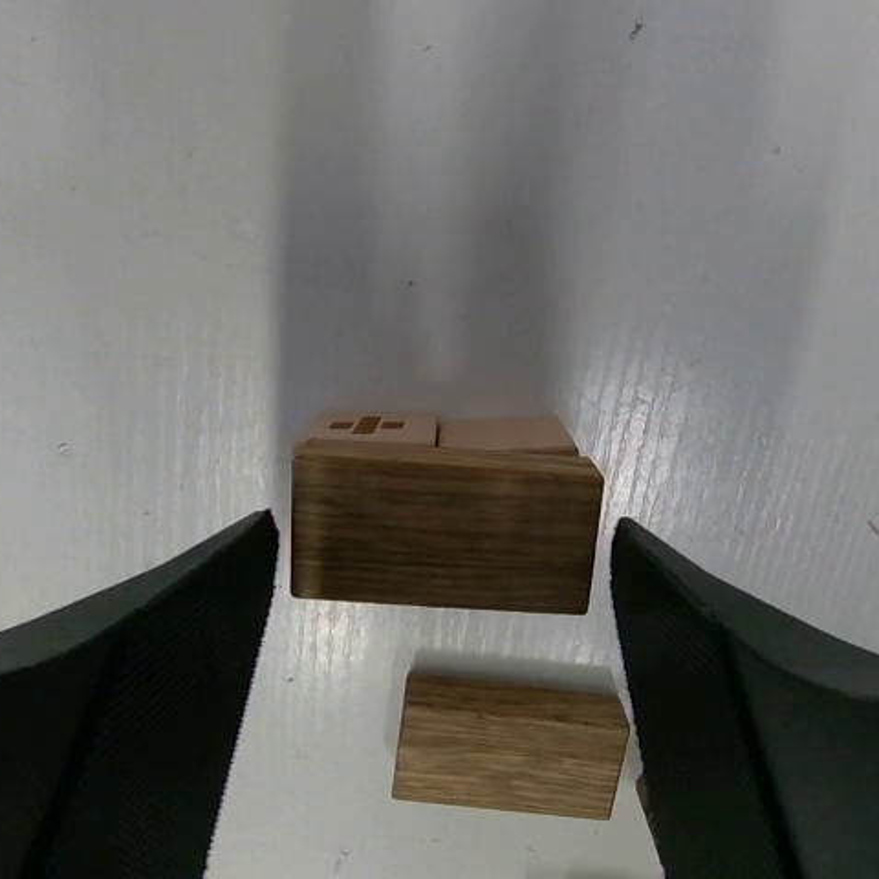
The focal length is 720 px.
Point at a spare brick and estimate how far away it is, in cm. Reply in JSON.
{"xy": [511, 742], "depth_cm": 18.4}
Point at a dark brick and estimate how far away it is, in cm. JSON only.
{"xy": [444, 546], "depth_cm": 13.9}
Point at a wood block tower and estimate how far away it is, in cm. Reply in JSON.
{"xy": [444, 480], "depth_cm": 13.6}
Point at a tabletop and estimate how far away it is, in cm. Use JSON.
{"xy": [105, 275], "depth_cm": 16.9}
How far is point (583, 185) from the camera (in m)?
0.17
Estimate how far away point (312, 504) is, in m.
0.14
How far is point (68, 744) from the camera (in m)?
0.07
